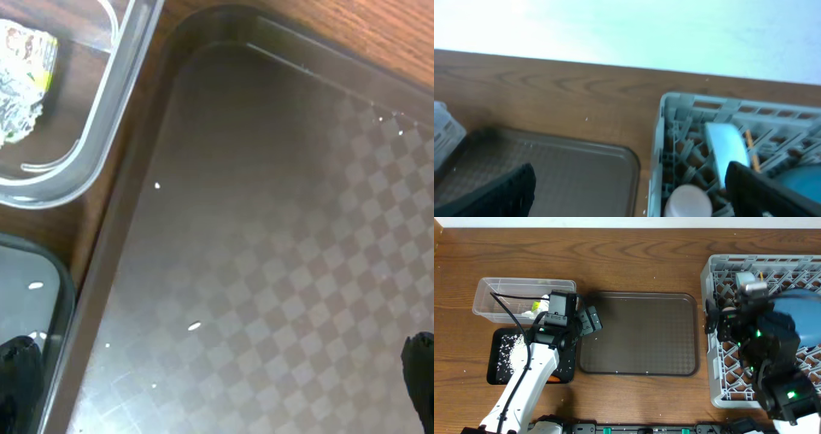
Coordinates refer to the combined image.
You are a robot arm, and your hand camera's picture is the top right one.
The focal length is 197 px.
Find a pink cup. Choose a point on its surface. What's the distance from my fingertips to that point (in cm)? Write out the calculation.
Where the fingertips would meet: at (625, 179), depth: about 9.5 cm
Pink cup: at (691, 202), depth: about 27.6 cm
Forward = object depth - fingertip depth = 27.6 - 9.5 = 18.1 cm
Right of the fingertips: about 9.3 cm
Down from the fingertips: about 10.0 cm
Straight-line distance = sqrt(forward^2 + right^2 + down^2) = sqrt(18.1^2 + 9.3^2 + 10.0^2) = 22.7 cm
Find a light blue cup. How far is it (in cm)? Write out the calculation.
Position in the image: (725, 142)
Edges: (713, 155), (745, 146)
Apparent size = sqrt((745 - 713)^2 + (155 - 146)^2) = 33 px
Real size: about 5.4 cm
Distance from the camera = focal length * real size / apparent size = 197 * 5.4 / 33 = 32.2 cm
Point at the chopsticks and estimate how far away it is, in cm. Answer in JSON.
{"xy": [754, 160], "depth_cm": 40.2}
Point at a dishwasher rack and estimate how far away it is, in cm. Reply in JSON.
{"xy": [658, 145], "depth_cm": 34.5}
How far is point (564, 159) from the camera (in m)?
0.432
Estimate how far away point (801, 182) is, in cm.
30.3
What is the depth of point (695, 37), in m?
0.518
